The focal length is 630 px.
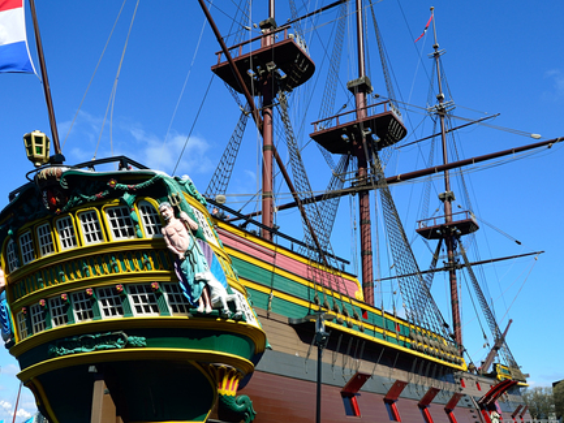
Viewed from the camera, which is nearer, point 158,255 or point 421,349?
point 158,255

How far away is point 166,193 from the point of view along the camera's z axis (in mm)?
13676

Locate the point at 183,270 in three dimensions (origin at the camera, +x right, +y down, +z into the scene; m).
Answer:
(-2.14, 1.27, 13.57)

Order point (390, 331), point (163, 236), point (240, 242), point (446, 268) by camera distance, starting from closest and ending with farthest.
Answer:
point (163, 236) → point (240, 242) → point (390, 331) → point (446, 268)

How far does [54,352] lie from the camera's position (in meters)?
14.9

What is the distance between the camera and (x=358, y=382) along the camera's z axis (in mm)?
19775

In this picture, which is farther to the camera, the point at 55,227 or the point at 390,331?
the point at 390,331

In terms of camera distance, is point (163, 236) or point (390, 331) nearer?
point (163, 236)

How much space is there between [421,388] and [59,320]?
15902 mm

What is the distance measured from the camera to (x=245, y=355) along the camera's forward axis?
15.0 metres

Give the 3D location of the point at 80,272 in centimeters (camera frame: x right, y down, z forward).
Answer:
(-460, 140, 1434)

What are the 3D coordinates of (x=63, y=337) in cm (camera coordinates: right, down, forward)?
(-511, 296, 1473)

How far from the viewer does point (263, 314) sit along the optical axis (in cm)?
1696

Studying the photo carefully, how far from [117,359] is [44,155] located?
4.94 meters

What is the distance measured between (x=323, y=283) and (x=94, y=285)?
8.46m

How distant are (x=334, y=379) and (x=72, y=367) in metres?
7.85

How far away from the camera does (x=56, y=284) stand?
14619 mm

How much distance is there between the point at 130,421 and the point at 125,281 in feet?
11.9

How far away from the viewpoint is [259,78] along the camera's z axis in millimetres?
26108

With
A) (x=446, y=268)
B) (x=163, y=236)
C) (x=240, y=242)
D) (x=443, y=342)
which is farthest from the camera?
(x=446, y=268)

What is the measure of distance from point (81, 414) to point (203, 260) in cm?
575

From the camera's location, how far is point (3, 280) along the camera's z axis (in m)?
15.7

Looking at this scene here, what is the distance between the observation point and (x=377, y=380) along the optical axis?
21682 mm
